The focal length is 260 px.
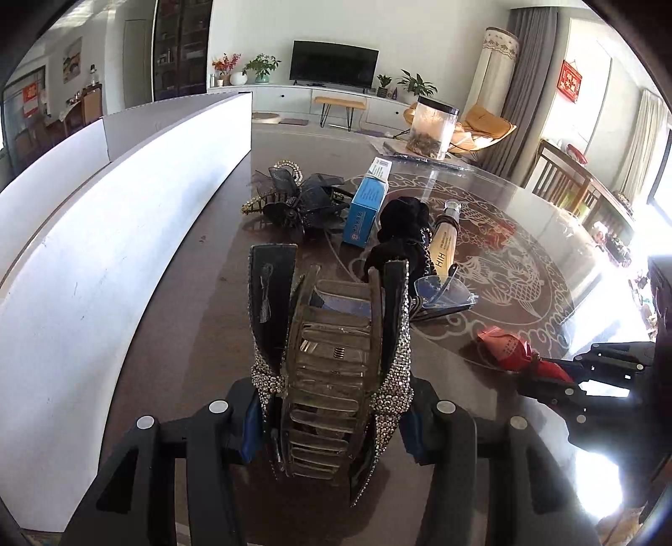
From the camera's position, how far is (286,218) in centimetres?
21.1

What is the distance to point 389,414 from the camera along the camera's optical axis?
0.256ft

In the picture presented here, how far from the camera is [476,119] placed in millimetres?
1702

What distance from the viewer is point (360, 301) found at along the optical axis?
0.090 meters

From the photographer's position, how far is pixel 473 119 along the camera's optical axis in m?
1.732

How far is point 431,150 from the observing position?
43.2cm

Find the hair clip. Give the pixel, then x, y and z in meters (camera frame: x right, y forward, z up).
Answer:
(331, 357), at (0.001, 0.083, -0.022)

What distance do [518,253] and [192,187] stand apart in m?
0.401

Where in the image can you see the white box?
(105,251)

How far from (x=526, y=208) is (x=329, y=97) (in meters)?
2.542

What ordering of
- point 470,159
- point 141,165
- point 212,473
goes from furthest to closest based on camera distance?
1. point 470,159
2. point 141,165
3. point 212,473

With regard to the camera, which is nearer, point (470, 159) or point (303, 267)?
point (303, 267)

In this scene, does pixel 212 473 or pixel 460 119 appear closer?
pixel 212 473

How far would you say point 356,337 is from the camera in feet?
0.276

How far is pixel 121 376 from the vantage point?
0.398 ft

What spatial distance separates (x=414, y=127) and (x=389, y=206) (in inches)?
13.83

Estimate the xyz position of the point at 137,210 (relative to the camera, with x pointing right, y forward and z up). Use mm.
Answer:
(-125, 129, 53)

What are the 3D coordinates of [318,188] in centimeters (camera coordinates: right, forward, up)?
(-0.9, 21.7, 9.1)

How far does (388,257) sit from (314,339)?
111 millimetres
